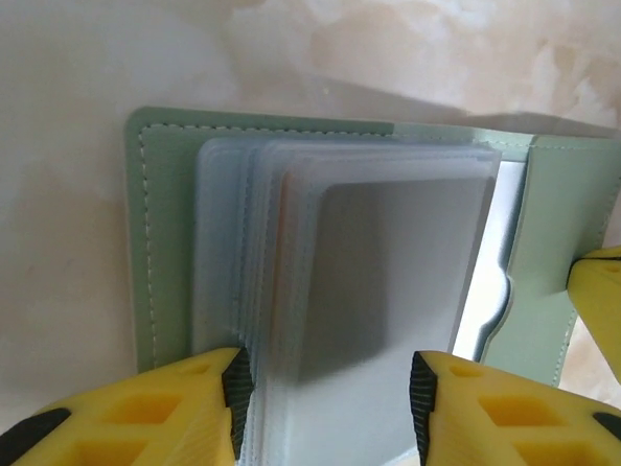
the soft grey-green folding card holder @ (x=575, y=176) up/down from approach axis (gripper frame):
up by 2.6cm
required lateral move for the soft grey-green folding card holder @ (x=575, y=176):
right
fingers to the soft grey-green folding card holder @ (x=575, y=176) forward along the gripper's pointing direction:
5.9cm
